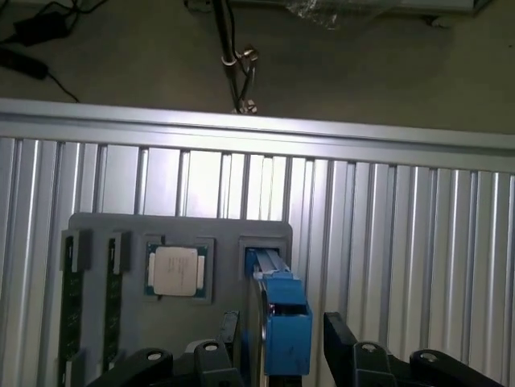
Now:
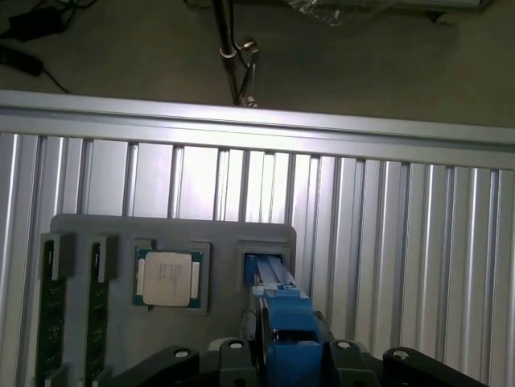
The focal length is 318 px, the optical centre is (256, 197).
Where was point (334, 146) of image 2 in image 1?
[327, 150]
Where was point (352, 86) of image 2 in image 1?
[349, 89]
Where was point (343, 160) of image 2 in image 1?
[335, 162]
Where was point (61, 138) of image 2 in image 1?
[78, 143]
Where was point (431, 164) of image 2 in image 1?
[416, 166]
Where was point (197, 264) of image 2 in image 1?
[202, 257]
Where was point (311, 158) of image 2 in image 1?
[306, 161]
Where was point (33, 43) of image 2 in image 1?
[38, 47]
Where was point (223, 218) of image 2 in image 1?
[226, 216]
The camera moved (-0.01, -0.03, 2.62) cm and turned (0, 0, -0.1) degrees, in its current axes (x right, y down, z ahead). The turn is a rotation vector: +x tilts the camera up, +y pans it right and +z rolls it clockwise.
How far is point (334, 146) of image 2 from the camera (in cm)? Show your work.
Match in image 1: (327, 150)
Lens distortion: small
Corrected for the turn = (327, 150) rotated by (0, 0, 0.1) degrees = (327, 150)
Parallax in x = 327 − 334 = -7 px, too small to triangulate
Depth by eye ≈ 27.6 cm
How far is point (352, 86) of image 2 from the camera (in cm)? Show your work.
Match in image 1: (349, 89)
Lens distortion: small
Corrected for the turn = (349, 89) rotated by (0, 0, 0.1) degrees = (349, 89)
Parallax in x = 349 − 352 = -3 px, too small to triangulate
Depth by eye ≈ 111.2 cm
